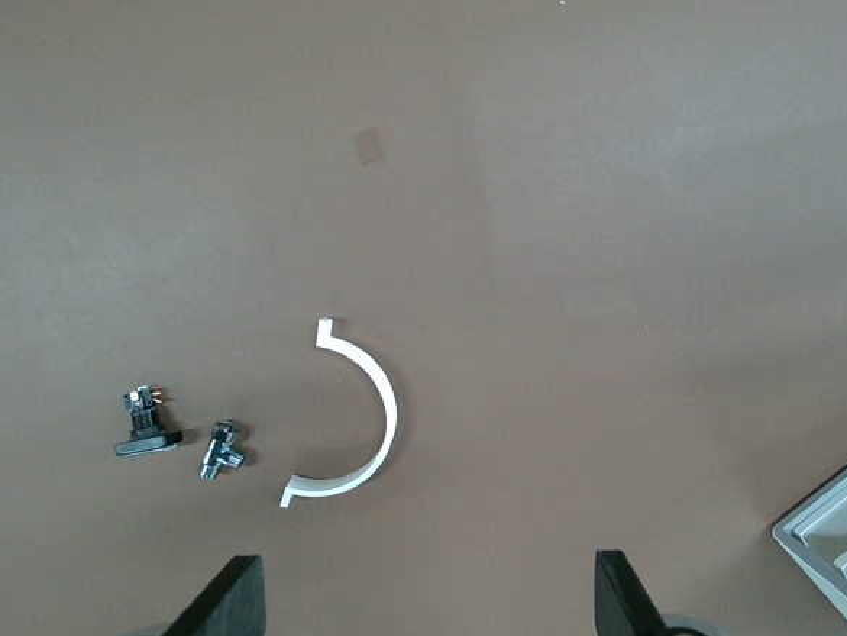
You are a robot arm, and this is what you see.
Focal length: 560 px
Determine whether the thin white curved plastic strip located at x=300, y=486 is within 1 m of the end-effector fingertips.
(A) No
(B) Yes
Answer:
(B)
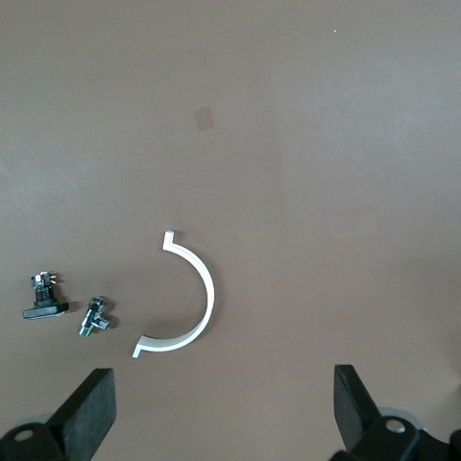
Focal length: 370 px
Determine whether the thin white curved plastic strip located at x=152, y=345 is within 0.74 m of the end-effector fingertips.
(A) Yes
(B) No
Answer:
(A)
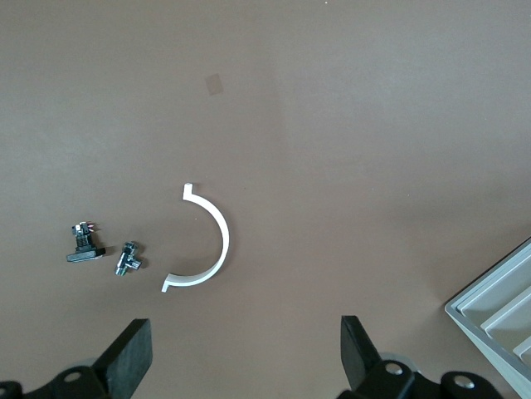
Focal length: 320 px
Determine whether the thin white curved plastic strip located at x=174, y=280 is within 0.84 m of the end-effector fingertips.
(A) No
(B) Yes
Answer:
(B)
